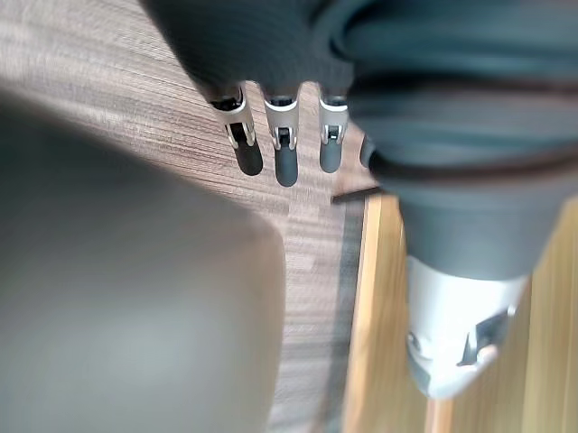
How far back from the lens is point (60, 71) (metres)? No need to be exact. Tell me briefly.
0.40 m, roughly.
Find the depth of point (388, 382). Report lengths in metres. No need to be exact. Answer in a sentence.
I'd estimate 0.51 m.
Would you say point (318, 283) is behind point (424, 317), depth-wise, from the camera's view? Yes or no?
Yes
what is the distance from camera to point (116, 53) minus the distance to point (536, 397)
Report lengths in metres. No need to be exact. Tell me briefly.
Roughly 0.14 m farther from the camera.
